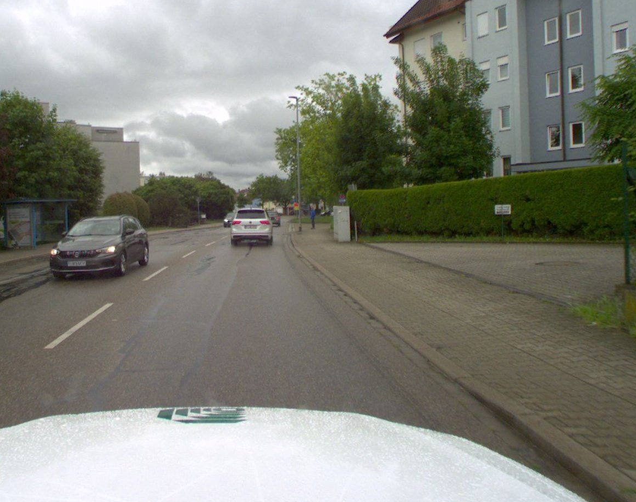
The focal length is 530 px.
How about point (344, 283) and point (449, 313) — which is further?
point (344, 283)

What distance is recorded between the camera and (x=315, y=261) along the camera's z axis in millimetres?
15767

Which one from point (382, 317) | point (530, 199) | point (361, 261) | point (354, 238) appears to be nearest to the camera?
point (382, 317)

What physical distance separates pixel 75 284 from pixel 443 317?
8048 millimetres

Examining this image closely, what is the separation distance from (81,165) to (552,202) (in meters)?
24.9

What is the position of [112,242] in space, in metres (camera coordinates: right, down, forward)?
(-5.05, -0.17, 12.45)

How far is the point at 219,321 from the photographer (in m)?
7.45

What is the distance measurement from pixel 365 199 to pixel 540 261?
1091 cm

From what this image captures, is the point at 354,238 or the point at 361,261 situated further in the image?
the point at 354,238

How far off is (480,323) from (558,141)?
29.6 m

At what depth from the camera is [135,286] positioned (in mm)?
10559

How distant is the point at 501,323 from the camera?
718cm

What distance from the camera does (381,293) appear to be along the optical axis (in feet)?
32.5

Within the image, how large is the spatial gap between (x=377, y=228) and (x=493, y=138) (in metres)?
13.5

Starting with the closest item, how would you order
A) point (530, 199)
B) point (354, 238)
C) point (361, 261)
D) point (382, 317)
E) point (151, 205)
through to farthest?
point (382, 317) < point (361, 261) < point (530, 199) < point (354, 238) < point (151, 205)

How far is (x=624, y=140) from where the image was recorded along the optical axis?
6763 mm

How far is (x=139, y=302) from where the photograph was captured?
853 centimetres

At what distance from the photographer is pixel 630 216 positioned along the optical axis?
6.96m

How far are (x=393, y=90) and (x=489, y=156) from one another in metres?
5.56

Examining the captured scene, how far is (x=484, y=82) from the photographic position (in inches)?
1316

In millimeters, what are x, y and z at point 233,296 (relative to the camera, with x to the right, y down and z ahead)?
(-1509, 796, 9368)

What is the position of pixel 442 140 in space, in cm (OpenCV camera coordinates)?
(568, -531, 2725)

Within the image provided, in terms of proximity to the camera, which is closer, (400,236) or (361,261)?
(361,261)
